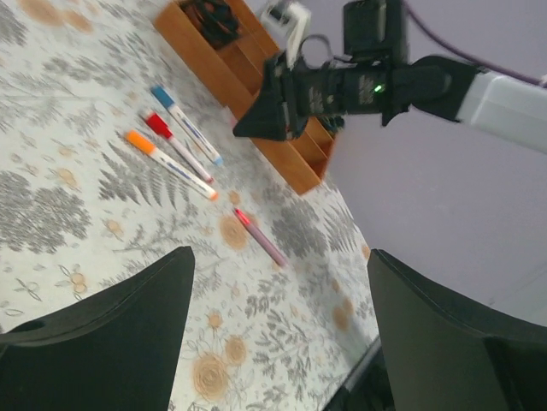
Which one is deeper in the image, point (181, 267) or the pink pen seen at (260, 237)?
The pink pen seen at (260, 237), it's more distant.

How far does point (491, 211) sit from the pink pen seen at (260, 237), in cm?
49.3 cm

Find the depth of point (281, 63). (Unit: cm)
The depth is 42.4 cm.

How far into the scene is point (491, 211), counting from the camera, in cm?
About 69.6 cm from the camera.

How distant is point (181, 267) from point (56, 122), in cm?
~29.0 cm

